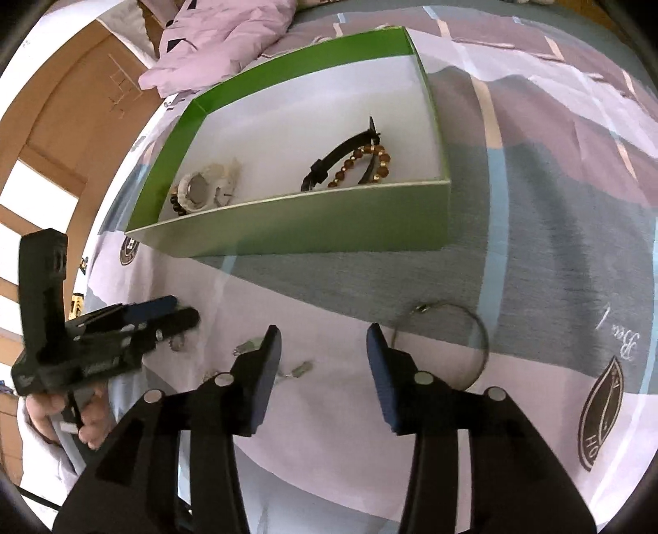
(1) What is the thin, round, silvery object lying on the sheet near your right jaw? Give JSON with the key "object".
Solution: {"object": "bangle"}
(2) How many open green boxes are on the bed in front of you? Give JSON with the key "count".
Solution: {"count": 1}
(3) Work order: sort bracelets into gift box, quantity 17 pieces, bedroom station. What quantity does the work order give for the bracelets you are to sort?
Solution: 17 pieces
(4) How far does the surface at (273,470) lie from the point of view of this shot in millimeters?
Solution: 139 mm.
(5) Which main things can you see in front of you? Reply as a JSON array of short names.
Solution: ["open box", "white watch", "beaded bracelet", "black strap", "thin metal bangle", "patterned bedsheet", "pink fabric", "another gripper"]
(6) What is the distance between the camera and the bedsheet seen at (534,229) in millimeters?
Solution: 126 mm.
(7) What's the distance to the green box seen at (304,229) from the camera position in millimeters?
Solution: 148 mm.
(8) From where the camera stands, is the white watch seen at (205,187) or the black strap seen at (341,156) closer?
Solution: The black strap.
